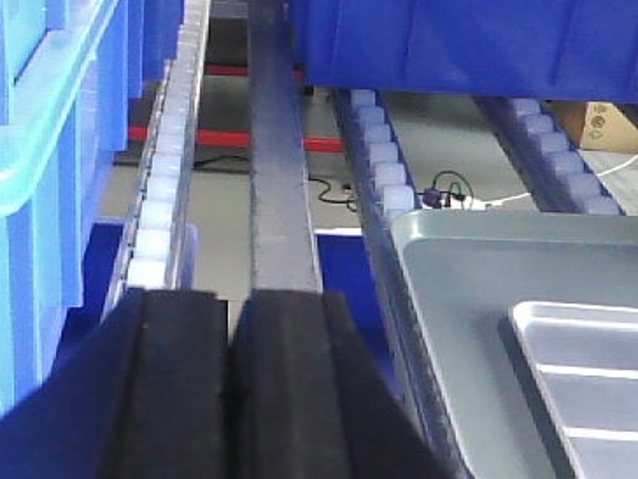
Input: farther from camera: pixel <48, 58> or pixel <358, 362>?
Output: Pixel <48, 58>
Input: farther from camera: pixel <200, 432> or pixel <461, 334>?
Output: Pixel <461, 334>
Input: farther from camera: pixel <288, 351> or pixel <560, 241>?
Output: Pixel <560, 241>
